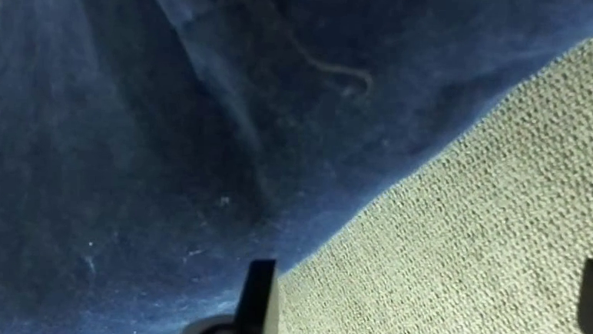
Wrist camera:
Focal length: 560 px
Please tell me the depth of the spot at pixel (452,211) as seen from the camera. Reply in plain English.
The distance from the camera to the spot at pixel (452,211) is 10.1in.
Is the spot at pixel (192,159) set back farther from the camera than the spot at pixel (462,48)? Yes or no?
yes
how far away is the spot at pixel (479,318) from the camera in this shot
Reply in plain English.
From the viewpoint of this photo, the spot at pixel (479,318) is 10.0in away.
What depth does the camera see the spot at pixel (571,120) at? Reply in plain English.
The picture puts the spot at pixel (571,120) at a depth of 8.3in.
Find the depth of the spot at pixel (190,219). Reply in plain English.
Seen from the camera, the spot at pixel (190,219) lies at a depth of 6.7in.
